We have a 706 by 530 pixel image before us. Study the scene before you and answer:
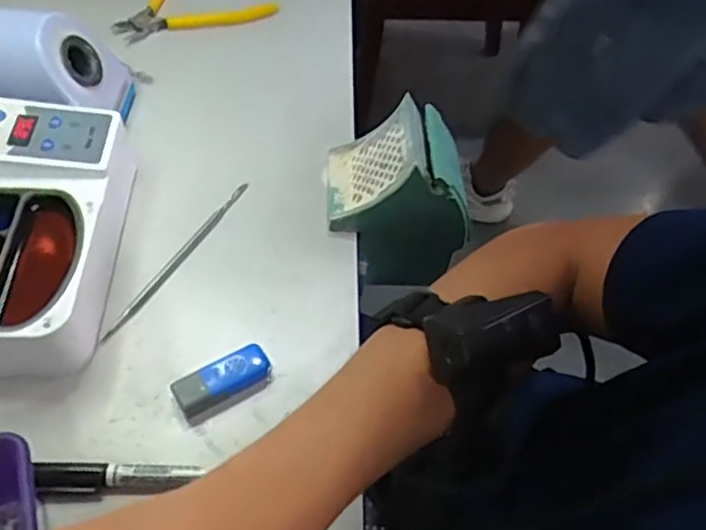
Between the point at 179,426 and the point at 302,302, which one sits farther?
the point at 302,302

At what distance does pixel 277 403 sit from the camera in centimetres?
43.1

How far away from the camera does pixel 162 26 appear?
0.67 metres

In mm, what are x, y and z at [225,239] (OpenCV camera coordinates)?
(-94, -19, 491)

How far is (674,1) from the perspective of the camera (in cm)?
96.5

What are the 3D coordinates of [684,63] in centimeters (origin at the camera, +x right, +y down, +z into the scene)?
(52.1, -31.6, 104.9)

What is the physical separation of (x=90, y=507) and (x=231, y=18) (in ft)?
1.60

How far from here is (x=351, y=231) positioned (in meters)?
0.52

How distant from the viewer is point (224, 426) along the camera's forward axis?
0.42 m

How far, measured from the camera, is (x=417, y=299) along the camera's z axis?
36.9 centimetres

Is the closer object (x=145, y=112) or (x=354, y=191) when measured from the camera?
(x=354, y=191)

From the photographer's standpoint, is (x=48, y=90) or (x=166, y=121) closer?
(x=48, y=90)

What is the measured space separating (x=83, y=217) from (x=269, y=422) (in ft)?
0.60

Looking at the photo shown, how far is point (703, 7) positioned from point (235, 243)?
83.4cm

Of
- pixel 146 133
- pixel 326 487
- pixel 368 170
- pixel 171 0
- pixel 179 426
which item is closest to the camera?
pixel 326 487

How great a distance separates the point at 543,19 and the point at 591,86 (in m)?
0.23

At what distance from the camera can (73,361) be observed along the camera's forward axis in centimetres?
42.3

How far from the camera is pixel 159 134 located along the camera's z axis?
0.59 metres

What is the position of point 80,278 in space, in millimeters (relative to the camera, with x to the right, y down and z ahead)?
(-169, 8, 416)

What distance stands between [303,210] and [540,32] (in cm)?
89.8

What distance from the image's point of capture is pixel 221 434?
1.361 ft

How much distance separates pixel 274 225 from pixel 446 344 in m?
0.24

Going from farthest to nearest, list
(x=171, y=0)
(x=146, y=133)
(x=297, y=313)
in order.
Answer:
(x=171, y=0) > (x=146, y=133) > (x=297, y=313)
